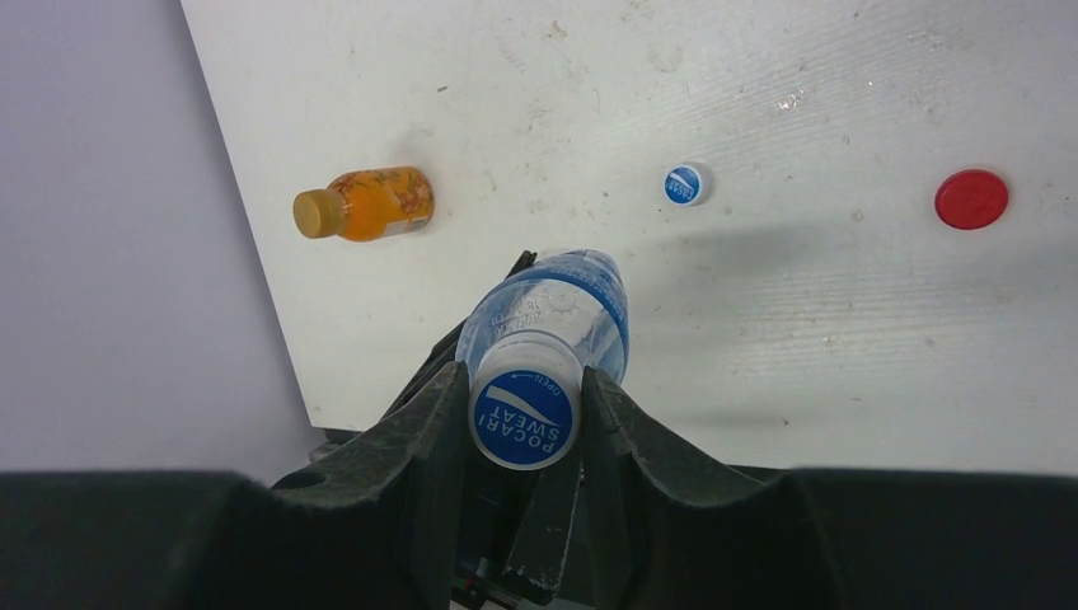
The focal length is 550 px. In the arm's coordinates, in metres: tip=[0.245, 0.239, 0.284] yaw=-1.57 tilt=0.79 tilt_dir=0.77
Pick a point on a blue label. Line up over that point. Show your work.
Blue label: pixel (521, 416)
Where the gripper would land: (573, 341)
Offset right in the image: about 0.011 m, ignoring height (the point only appears left of the landing spot because of the viewpoint)
Offset up in the image: about -0.002 m
Image right, in the arm's axes = (cos(yaw), sin(yaw)) = (cos(-1.57), sin(-1.57)) = (0.001, -1.000)
Image up, in the arm's axes = (-sin(yaw), cos(yaw)) = (1.000, 0.001)
Move = offset right * image right + offset up * image up = 0.011 * (0.001, -1.000) + (-0.002) * (1.000, 0.001) = (-0.002, -0.011) m
Target = tip + move = (0.245, 0.239) + (-0.002, -0.011) = (0.243, 0.228) m
Length of the move = sqrt((-0.002)^2 + (-0.011)^2) = 0.011 m
Already lined up (within 0.02 m)? 0.011 < 0.02, so yes
